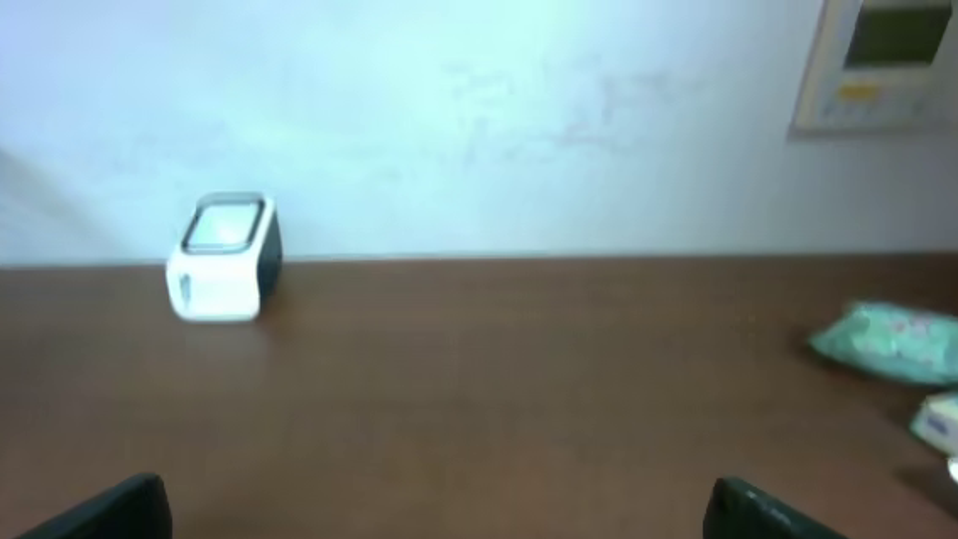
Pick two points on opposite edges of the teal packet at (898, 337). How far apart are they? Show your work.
Actual size ≈ 5.4 cm
Edge pixels: (891, 377), (904, 307)
Size in pixels = √((904 - 891)² + (377 - 307)²) = 71 px
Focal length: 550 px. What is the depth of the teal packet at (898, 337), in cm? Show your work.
Depth = focal length × actual size / size in pixels = 550 × 5.4 / 71 = 41.8 cm
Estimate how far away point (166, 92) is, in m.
0.580
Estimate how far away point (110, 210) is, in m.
0.647
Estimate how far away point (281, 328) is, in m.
0.527
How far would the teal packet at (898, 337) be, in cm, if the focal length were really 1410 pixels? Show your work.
Depth = focal length × actual size / size in pixels = 1410 × 5.4 / 71 = 107.2 cm
